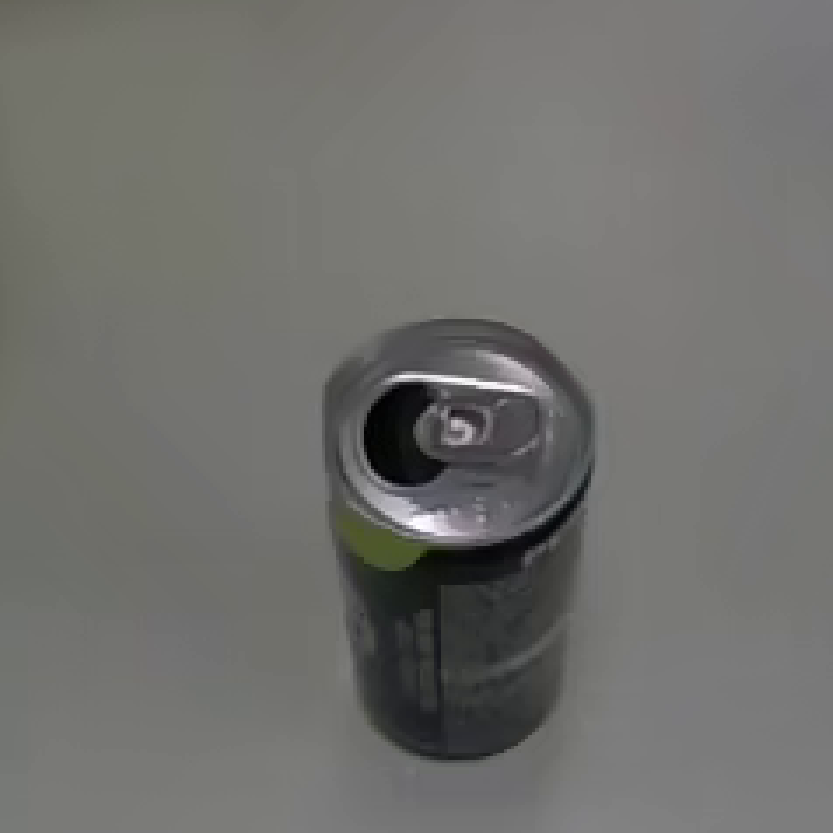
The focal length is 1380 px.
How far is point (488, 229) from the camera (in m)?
0.418
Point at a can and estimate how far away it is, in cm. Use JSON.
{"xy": [456, 537], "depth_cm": 25.0}
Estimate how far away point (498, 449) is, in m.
0.257
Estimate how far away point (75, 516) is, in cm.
37.5
